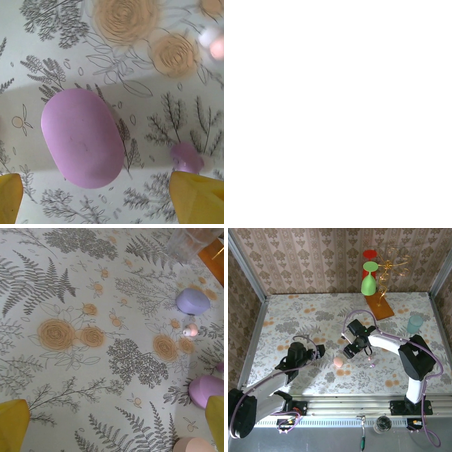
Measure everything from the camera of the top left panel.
how far away is the tiny lilac earbud seen at (185,157) from the camera in this shot
0.108 meters.

What's the depth to the pink-purple pebble case seen at (82,138)?
0.100 meters.

How long is the pink-purple pebble case seen at (82,138)?
0.059 meters.

Taking depth into account, what's the distance between the pink-purple pebble case seen at (82,138) and the tiny lilac earbud seen at (185,157)?
0.063 meters.

Tell me if the pink-purple pebble case seen at (82,138) would slide into a 0.02 meters opening without touching the sides.
No.

